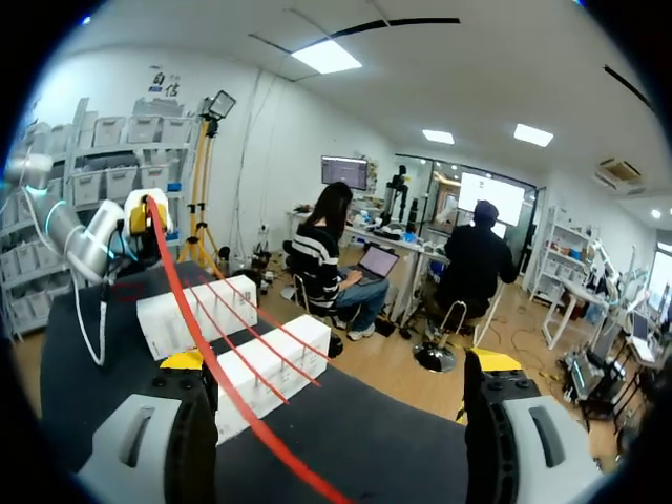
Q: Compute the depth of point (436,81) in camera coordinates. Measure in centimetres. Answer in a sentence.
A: The distance from the camera to point (436,81) is 183 cm.
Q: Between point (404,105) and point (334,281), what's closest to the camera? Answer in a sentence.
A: In this photo, of point (404,105) and point (334,281), the one closer to the camera is point (334,281).
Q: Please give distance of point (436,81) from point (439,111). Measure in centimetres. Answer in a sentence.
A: In the real scene, point (436,81) and point (439,111) are separated by 97 cm, point to point.
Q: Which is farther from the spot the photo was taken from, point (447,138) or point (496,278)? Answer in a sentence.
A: Of point (447,138) and point (496,278), the one sitting further away is point (447,138).
